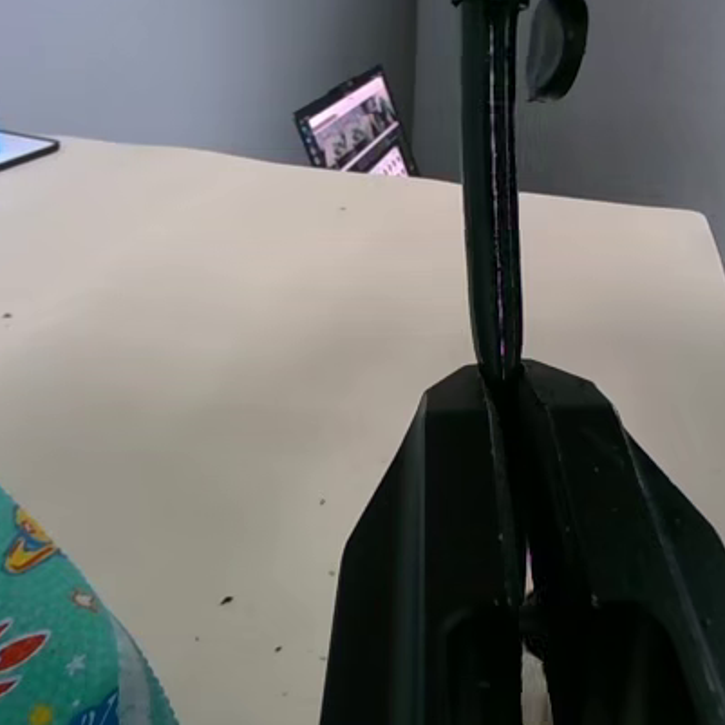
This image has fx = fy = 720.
* **depth at the black hose @ (x=487, y=18) (m):** 0.096
* **object length the black hose @ (x=487, y=18) (m):** 0.052
